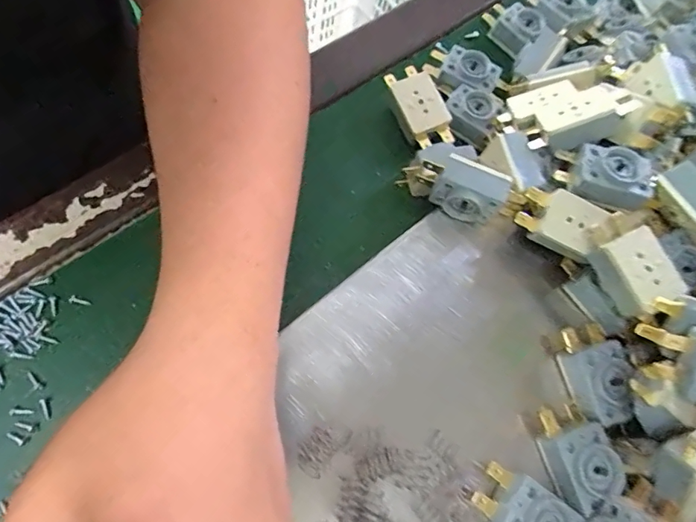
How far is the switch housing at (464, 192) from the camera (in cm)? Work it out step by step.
Opposite edges: (408, 166), (501, 207)
Physical size ≈ 5.5 cm
Size in the image = √((501 − 408)² + (207 − 166)²) = 102 px
Focal length ≈ 480 px
Distance = focal length × physical size / size in the image = 480 × 5.5 / 102 = 25.9 cm
